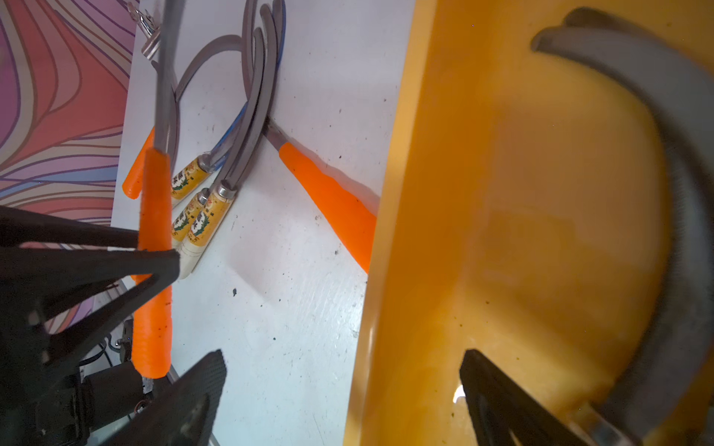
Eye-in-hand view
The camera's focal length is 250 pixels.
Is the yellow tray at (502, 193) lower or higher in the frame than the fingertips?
In the frame, the yellow tray at (502, 193) appears higher than the fingertips.

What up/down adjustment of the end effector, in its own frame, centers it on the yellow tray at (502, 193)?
It's 4.3cm up.

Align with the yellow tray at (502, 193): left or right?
Right, that's it.

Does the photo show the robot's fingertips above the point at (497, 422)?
Yep.

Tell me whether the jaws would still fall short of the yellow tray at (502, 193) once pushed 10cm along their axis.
Nope

